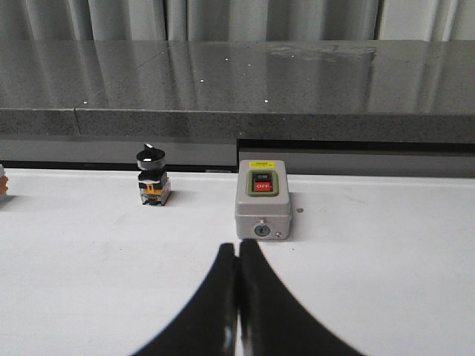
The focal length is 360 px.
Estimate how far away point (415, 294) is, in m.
0.33
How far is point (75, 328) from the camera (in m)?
0.31
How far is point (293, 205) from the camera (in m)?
0.46
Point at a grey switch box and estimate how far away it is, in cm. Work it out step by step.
Pixel: (262, 200)
Opposite edges: (235, 199), (290, 199)
Apparent size = 290 - 235 = 55 px
Real size ≈ 5.8 cm
Depth = focal length * real size / apparent size = 360 * 5.8 / 55 = 38.0 cm
